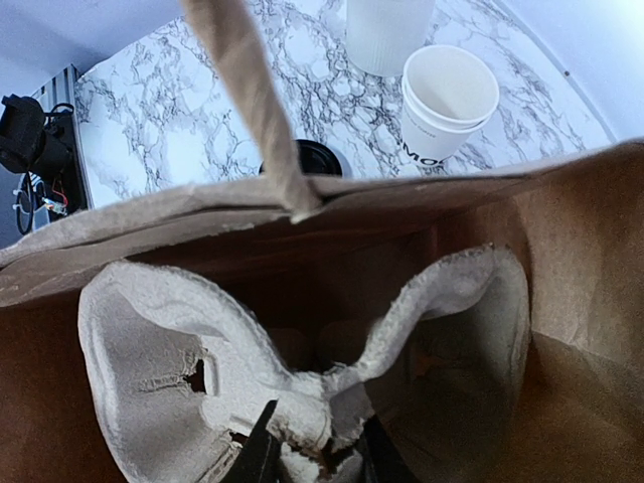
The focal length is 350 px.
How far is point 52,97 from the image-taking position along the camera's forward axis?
1.542 feet

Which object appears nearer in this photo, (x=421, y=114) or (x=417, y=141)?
(x=421, y=114)

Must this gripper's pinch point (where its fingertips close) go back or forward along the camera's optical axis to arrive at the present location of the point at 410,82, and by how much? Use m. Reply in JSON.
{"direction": "forward", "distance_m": 0.187}

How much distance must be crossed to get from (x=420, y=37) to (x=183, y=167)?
0.332 metres

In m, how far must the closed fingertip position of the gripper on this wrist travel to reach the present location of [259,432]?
0.025

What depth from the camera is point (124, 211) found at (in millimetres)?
48

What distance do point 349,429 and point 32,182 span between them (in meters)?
0.605

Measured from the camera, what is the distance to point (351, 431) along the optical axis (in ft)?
0.232

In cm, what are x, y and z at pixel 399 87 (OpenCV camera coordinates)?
(11.1, -19.5, 41.0)

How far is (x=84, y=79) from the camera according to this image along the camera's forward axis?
466mm

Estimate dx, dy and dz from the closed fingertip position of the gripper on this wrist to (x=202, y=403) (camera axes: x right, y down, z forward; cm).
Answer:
(-4.4, 1.3, 2.7)

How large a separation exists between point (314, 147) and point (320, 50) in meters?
0.168

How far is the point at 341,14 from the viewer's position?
44.7 centimetres

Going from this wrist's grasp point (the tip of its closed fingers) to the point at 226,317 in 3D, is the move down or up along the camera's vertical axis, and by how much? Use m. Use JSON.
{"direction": "up", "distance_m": 0.036}

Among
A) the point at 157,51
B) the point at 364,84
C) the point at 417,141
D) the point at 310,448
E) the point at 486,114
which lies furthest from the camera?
the point at 157,51

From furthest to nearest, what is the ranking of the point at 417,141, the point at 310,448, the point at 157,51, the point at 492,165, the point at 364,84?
the point at 157,51, the point at 364,84, the point at 492,165, the point at 417,141, the point at 310,448

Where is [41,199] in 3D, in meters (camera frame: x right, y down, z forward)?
(-0.411, -0.058, 0.412)

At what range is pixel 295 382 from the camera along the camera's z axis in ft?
0.207

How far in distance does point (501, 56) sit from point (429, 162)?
0.244m

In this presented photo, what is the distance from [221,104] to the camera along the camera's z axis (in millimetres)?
423

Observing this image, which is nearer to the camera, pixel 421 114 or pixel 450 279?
pixel 450 279

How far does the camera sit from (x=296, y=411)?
6.9cm

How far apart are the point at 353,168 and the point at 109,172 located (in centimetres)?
32.7

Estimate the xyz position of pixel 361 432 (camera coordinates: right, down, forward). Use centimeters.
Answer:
(1.1, 4.6, 7.4)

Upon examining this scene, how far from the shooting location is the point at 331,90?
41.5 cm
